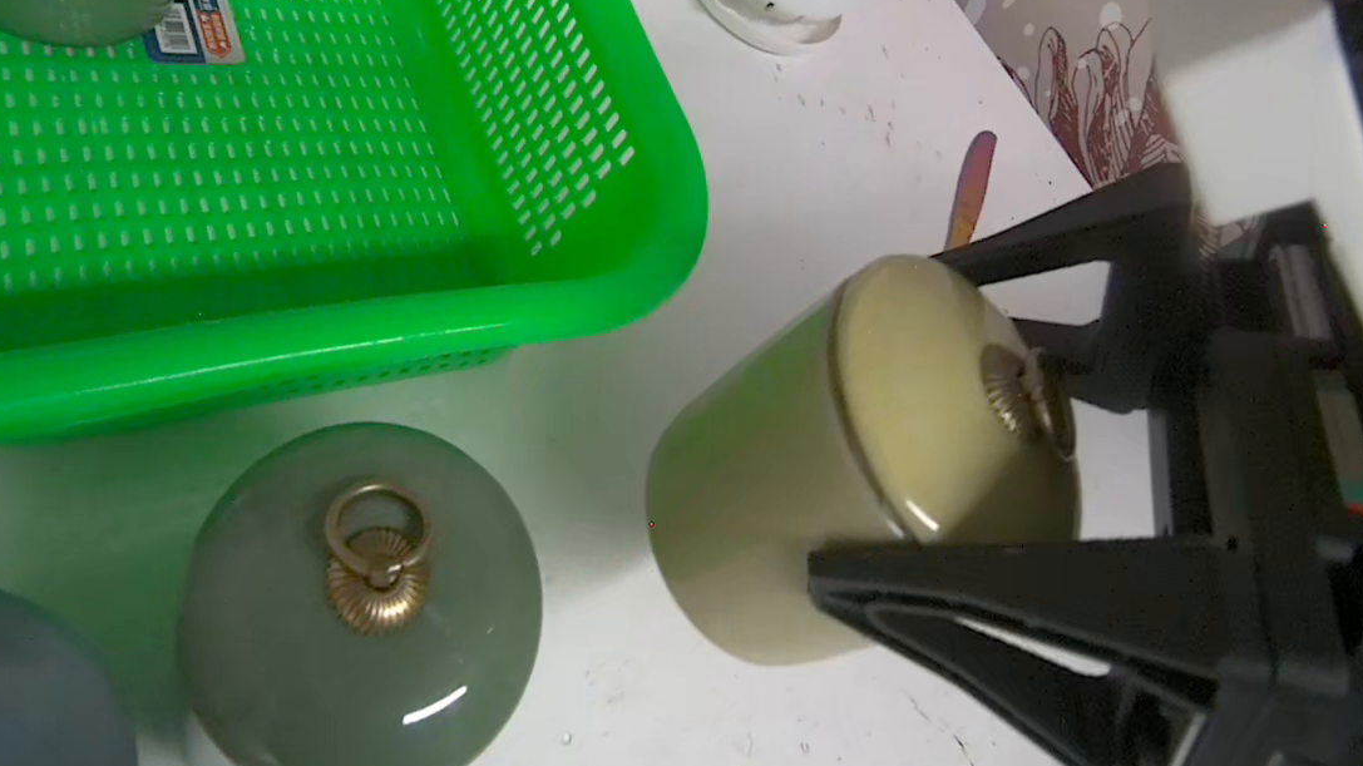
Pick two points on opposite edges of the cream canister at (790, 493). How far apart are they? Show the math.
Physical size ≈ 10.5 cm
Edge pixels: (656, 563), (1038, 365)
Size in the image = √((1038 - 656)² + (563 - 365)²) = 430 px
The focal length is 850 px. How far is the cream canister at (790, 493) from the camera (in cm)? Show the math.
Depth = focal length · physical size / size in the image = 850 · 10.5 / 430 = 20.8 cm
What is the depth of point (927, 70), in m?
0.61
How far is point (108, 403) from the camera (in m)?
0.17
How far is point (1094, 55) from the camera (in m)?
0.70
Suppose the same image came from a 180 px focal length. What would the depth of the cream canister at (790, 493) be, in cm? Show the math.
Depth = focal length · physical size / size in the image = 180 · 10.5 / 430 = 4.4 cm
